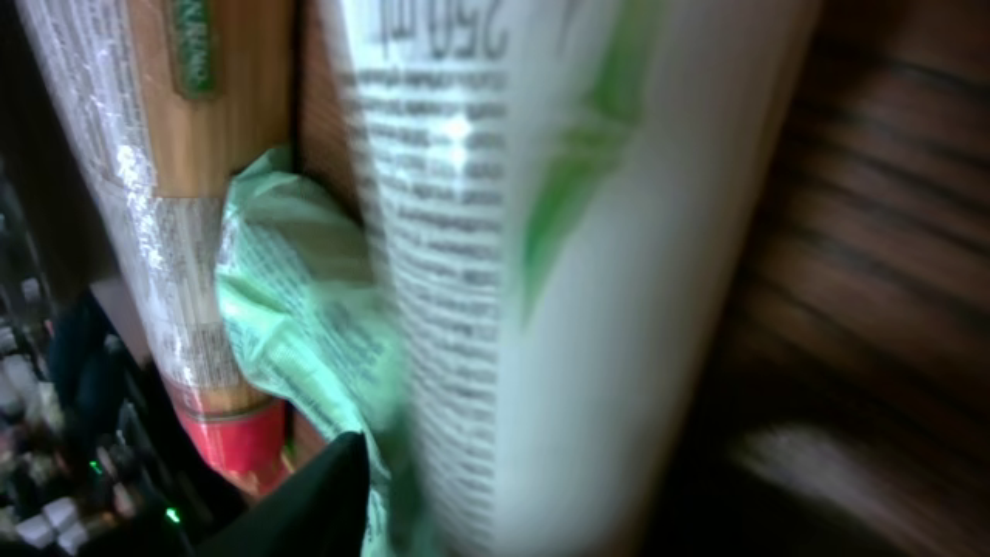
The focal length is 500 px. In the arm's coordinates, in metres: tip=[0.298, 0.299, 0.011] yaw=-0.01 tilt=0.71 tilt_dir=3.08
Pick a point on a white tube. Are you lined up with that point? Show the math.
White tube: pixel (565, 121)
Going straight down, the gripper lands at: (489, 460)
Gap right in the picture ≈ 0.020 m
Gap up in the picture ≈ 0.064 m
Picture right, in the arm's axes = (cos(yaw), sin(yaw)) = (cos(-0.01), sin(-0.01)) = (1.000, -0.010)
Picture up, in the arm's axes = (-sin(yaw), cos(yaw)) = (0.010, 1.000)
Move = gap right × picture right + gap up × picture up = 0.020 × (1.000, -0.010) + 0.064 × (0.010, 1.000) = (0.021, 0.064) m
Goal = tip + move = (0.298, 0.299) + (0.021, 0.064) = (0.319, 0.363) m
Length of the move = √(0.021² + 0.064²) = 0.067 m
Lined up (within 0.02 m)? 0.067 ≥ 0.02, so no
